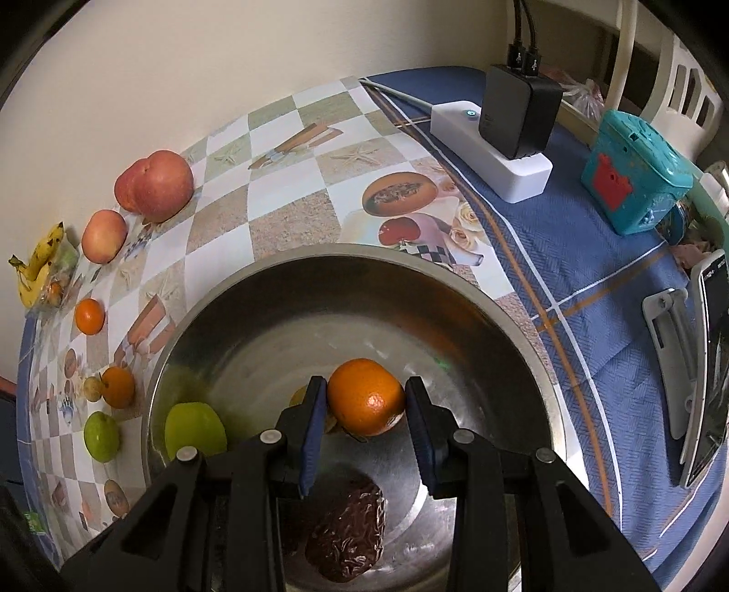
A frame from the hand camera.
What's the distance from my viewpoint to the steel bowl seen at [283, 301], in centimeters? 16.3 cm
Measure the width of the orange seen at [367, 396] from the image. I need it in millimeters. 34 mm
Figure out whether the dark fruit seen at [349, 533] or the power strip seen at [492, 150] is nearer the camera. The dark fruit
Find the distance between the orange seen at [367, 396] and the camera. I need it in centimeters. 10.7 cm
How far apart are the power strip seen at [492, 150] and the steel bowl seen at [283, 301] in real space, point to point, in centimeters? 18.4 cm
